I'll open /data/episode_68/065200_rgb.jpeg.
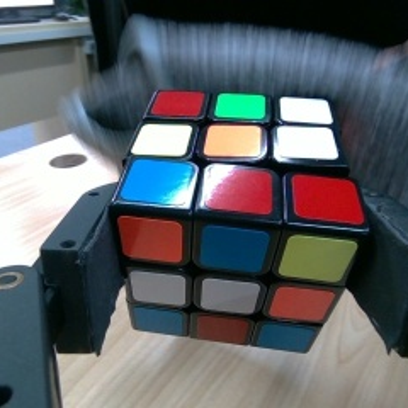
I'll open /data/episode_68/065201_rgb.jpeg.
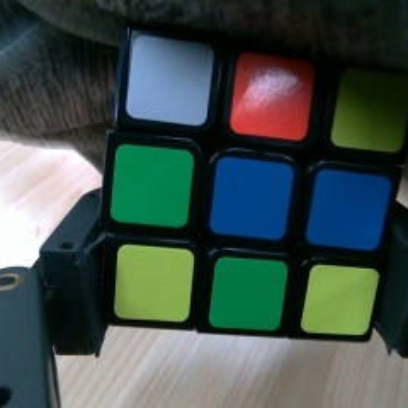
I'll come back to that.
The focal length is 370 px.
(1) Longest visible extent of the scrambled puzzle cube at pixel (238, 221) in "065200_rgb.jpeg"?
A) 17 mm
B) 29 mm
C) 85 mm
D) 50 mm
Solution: C) 85 mm
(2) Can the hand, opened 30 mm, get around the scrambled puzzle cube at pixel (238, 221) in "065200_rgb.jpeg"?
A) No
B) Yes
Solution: A) No
